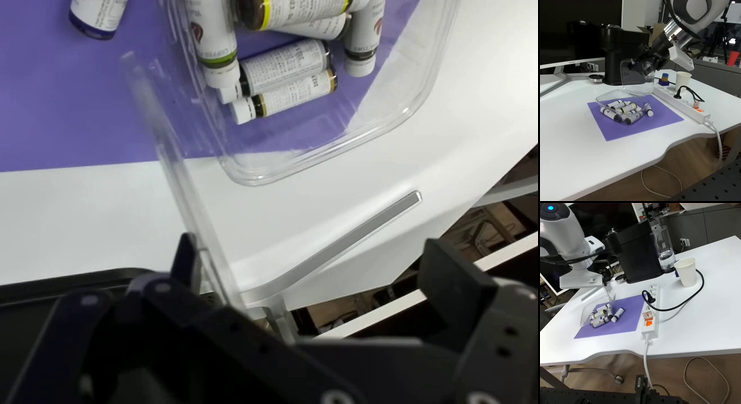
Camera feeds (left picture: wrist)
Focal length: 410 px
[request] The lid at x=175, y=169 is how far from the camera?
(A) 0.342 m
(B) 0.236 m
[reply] A
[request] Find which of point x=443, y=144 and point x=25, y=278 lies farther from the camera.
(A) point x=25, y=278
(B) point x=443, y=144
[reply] B
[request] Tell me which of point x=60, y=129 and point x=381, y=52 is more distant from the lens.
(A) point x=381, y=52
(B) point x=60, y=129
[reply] A
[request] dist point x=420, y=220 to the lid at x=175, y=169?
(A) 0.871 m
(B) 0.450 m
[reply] B
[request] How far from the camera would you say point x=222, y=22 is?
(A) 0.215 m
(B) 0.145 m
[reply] A
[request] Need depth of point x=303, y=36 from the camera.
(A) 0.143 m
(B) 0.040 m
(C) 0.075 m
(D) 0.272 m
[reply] D
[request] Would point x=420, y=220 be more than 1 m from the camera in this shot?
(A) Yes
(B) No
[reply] B
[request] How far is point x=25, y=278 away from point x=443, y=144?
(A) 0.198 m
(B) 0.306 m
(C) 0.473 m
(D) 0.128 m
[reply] C
